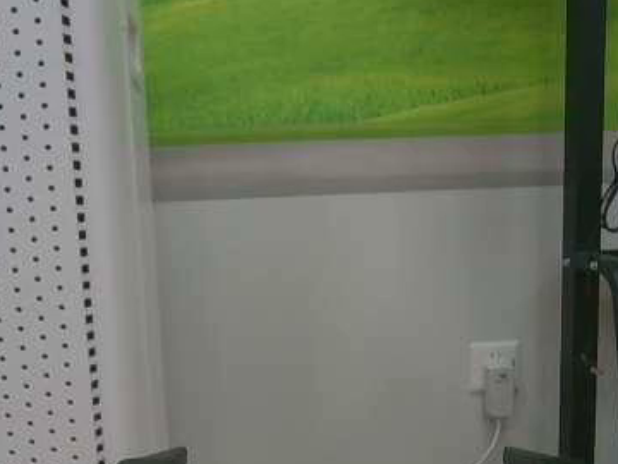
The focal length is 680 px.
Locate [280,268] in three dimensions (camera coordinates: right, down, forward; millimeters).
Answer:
(-47, 61, 1098)

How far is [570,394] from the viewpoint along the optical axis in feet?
3.319

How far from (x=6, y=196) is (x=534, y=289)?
2.860 ft

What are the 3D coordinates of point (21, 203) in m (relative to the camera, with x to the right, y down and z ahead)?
(-0.230, -0.022, 0.543)

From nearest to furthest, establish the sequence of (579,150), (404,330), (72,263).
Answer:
(72,263), (579,150), (404,330)

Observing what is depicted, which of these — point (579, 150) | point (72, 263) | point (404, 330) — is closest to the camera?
point (72, 263)

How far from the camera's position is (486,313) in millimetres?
1132

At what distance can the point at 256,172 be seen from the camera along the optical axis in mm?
1089

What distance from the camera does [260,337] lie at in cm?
109.9

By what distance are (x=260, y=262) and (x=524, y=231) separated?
0.443m

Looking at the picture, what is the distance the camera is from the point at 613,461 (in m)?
1.148

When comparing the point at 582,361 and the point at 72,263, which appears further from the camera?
the point at 582,361

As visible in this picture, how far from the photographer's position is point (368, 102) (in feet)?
3.612

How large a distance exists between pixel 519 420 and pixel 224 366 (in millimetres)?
518

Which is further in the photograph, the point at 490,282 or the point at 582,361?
the point at 490,282

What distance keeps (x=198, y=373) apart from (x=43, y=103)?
642mm

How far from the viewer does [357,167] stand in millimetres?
1103

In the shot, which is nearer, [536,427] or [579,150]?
[579,150]

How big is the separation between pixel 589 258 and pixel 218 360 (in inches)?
23.28

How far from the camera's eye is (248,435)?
1.103 metres

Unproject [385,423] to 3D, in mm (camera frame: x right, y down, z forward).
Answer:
(129, 326, 1124)

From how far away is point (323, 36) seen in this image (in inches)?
42.97

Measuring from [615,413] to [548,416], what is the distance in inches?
4.73
